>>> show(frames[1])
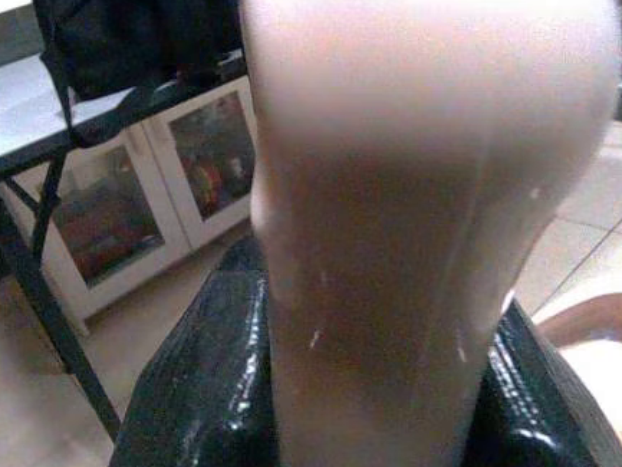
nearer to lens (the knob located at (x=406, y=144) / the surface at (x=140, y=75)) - the knob located at (x=406, y=144)
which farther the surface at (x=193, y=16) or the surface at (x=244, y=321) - the surface at (x=193, y=16)
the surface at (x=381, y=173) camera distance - 5.4 centimetres
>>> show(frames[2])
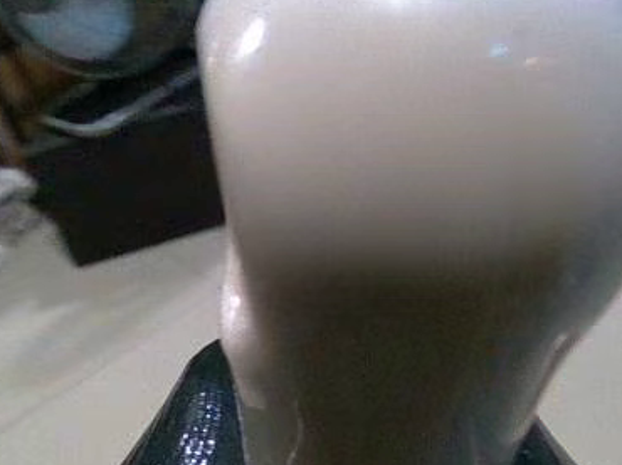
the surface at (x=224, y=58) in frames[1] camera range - 68.0 centimetres
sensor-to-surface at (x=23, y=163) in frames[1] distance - 63.1 centimetres
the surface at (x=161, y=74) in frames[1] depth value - 68.9 centimetres
